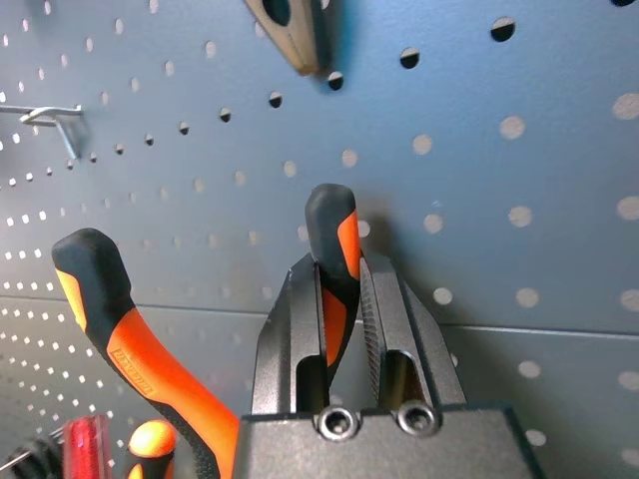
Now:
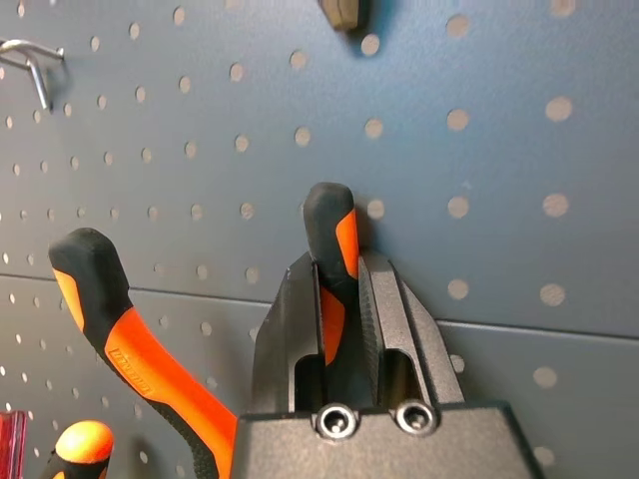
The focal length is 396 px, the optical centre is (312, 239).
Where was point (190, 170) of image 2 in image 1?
[200, 203]
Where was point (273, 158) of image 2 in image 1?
[267, 189]
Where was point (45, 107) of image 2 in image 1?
[74, 157]
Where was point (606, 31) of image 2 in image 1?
[544, 53]
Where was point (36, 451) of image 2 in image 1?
[119, 442]
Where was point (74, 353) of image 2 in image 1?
hidden
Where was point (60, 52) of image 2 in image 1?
[78, 108]
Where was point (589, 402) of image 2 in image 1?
[568, 389]
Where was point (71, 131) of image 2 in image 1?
[98, 176]
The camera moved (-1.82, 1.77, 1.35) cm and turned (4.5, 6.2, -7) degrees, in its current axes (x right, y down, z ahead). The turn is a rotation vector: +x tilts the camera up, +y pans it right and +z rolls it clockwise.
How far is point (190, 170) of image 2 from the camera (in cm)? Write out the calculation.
In image 1: (200, 203)
Lens distortion: small
Without the rotation = (200, 203) rotated by (-4.5, -6.2, 7) degrees = (156, 217)
Disparity in y = 217 - 170 = 47 px
Pixels from centre = 217 - 239 = -22 px
Depth = (focal length * move down - pixels from centre * move ahead) / disparity = (396 * 1.77 - (-22) * 1.35) / 47 = (700.92 - (-29.7)) / 47 = 730.62 / 47 = 15.5 cm
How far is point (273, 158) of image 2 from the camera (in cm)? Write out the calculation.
In image 1: (267, 189)
Lens distortion: small
Without the rotation = (267, 189) rotated by (-4.5, -6.2, 7) degrees = (228, 212)
Disparity in y = 212 - 158 = 54 px
Pixels from centre = 212 - 239 = -27 px
Depth = (focal length * move down - pixels from centre * move ahead) / disparity = (396 * 1.77 - (-27) * 1.35) / 54 = (700.92 - (-36.45)) / 54 = 737.37 / 54 = 13.7 cm
